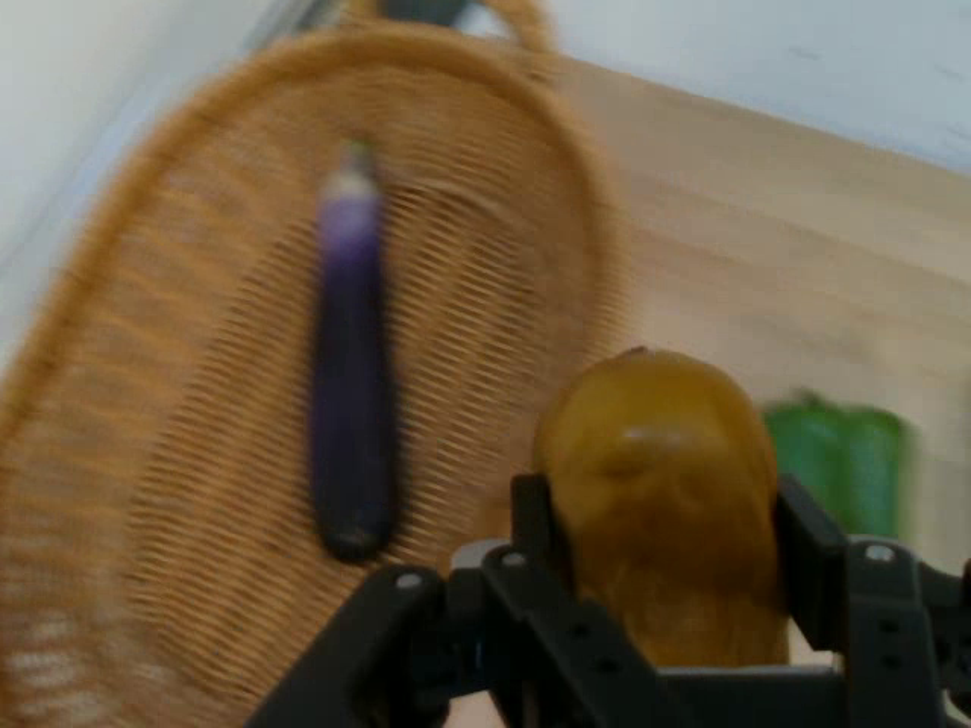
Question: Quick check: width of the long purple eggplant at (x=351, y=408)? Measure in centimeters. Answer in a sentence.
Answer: The real width of the long purple eggplant at (x=351, y=408) is roughly 3.6 cm.

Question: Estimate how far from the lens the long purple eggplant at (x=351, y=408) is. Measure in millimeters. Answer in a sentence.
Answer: The range from the camera to the long purple eggplant at (x=351, y=408) is 406 mm.

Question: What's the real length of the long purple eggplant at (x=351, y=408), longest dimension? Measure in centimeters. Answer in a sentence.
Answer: At its longest, the long purple eggplant at (x=351, y=408) measures roughly 18.8 cm.

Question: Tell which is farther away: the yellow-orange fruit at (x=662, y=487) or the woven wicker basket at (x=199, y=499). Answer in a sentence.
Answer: Between the yellow-orange fruit at (x=662, y=487) and the woven wicker basket at (x=199, y=499), the more distant from the lens is the woven wicker basket.

